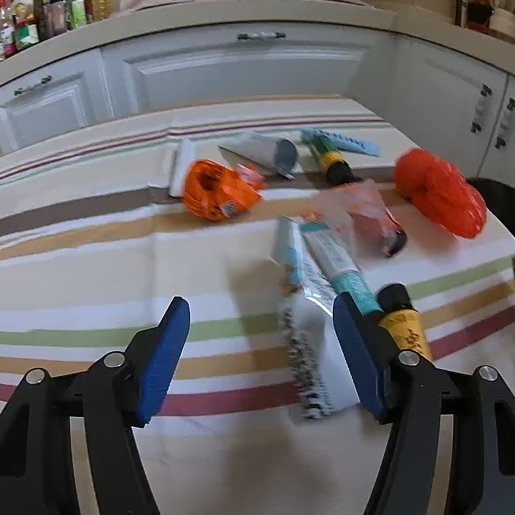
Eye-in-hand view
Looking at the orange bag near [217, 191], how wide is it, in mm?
Approximately 53 mm.

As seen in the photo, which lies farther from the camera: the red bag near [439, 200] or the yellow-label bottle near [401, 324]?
The red bag.

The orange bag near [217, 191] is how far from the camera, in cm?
Approximately 19 cm.

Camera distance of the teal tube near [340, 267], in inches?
Approximately 6 in.

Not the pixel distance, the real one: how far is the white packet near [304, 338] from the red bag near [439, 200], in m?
Approximately 0.15 m.

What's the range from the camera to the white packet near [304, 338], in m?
Approximately 0.12 m.

